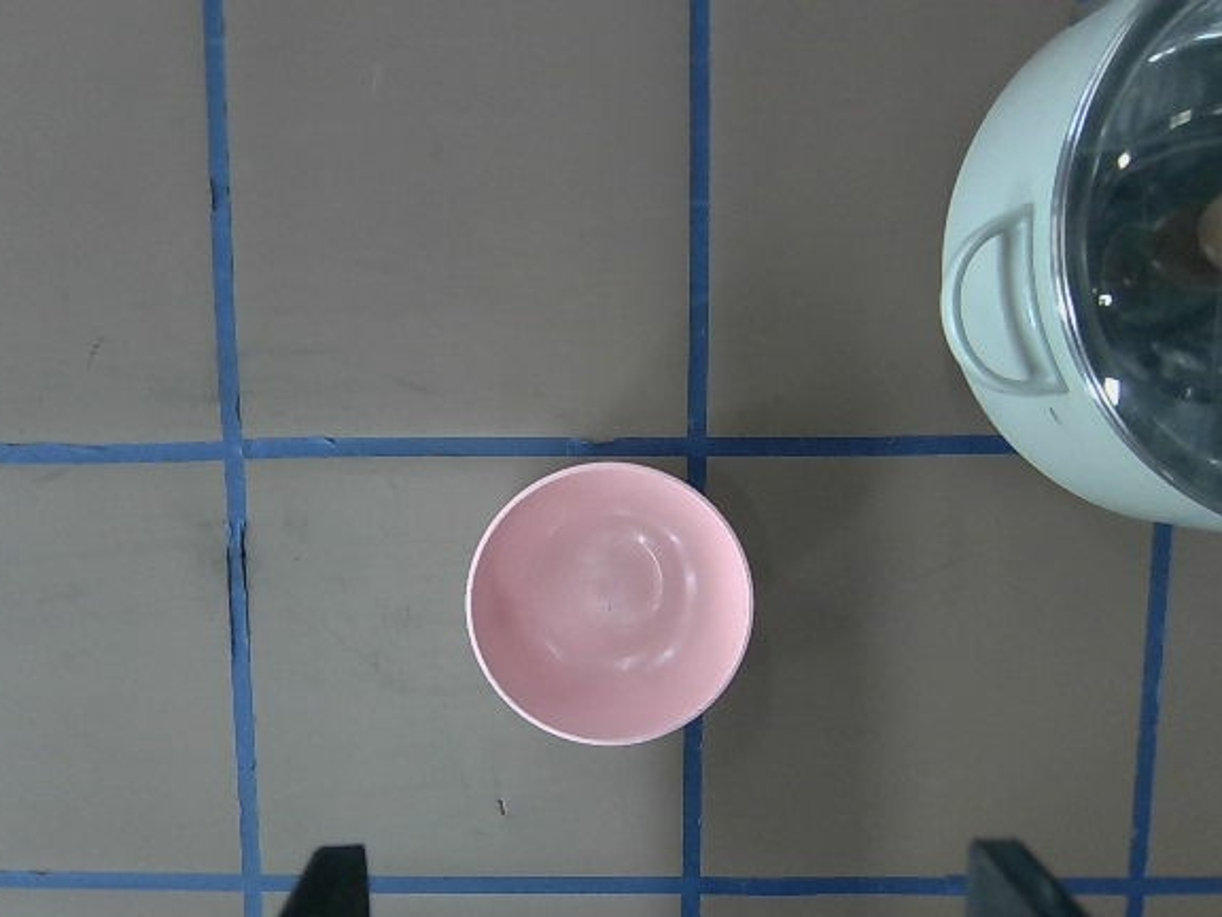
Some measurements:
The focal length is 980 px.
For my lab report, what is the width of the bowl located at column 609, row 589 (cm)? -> 13 centimetres
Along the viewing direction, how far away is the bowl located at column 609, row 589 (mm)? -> 505 millimetres
